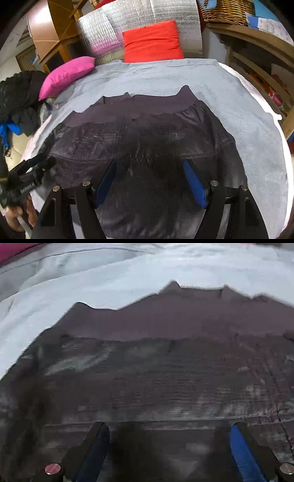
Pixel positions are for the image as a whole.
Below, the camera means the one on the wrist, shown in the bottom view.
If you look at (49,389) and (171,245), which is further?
(171,245)

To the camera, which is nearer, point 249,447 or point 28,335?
point 249,447

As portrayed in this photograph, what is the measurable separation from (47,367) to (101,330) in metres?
0.07

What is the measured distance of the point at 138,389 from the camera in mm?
157

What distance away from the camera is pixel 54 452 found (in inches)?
5.05

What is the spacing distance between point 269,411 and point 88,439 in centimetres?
11.1

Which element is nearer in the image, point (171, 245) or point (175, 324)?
point (175, 324)

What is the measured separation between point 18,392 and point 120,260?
385 millimetres

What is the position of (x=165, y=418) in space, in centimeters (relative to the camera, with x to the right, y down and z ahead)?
(1.1, 3.6, 13.5)

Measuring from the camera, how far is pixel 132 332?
22.0cm

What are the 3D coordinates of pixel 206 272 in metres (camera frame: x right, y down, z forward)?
(0.112, -0.175, 0.387)

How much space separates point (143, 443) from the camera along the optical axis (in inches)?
4.94

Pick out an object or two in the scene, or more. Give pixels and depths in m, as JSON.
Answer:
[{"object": "dark quilted shiny jacket", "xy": [205, 381], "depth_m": 0.151}]

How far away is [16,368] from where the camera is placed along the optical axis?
0.18 m

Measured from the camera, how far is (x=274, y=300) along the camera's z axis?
9.83 inches

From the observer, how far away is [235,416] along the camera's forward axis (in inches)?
4.99

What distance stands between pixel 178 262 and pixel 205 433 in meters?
0.41

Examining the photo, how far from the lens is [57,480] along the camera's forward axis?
0.07m
